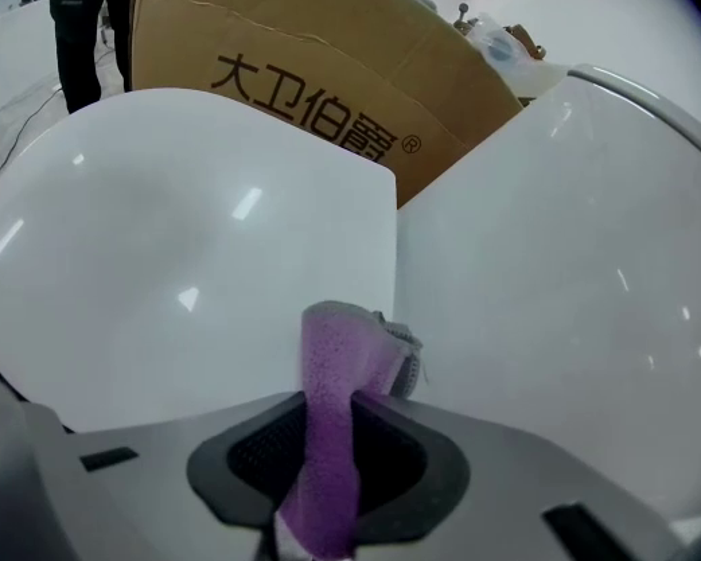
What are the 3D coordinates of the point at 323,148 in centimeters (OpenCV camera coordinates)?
(-3.1, -16.8, 23.5)

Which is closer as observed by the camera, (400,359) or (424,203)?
(400,359)

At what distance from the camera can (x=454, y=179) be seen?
233mm

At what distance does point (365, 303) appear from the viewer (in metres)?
0.16

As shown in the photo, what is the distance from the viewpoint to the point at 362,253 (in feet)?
0.59

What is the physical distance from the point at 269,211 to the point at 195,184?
0.07m

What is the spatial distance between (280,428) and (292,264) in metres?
0.11

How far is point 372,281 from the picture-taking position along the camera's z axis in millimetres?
170

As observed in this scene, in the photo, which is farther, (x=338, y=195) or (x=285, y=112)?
(x=285, y=112)

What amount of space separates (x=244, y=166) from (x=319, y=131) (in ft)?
0.72

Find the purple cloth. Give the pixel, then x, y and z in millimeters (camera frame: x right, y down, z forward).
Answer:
(331, 409), at (-8, 61, 85)

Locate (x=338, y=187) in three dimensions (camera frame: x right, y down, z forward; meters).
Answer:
(-0.012, -0.099, 0.208)

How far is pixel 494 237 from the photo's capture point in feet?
0.51

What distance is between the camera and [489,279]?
0.483 feet

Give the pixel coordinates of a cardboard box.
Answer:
(296,59)

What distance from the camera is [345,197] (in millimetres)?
206

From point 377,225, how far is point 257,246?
118 mm

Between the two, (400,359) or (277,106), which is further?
(277,106)

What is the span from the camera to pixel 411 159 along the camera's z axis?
350mm
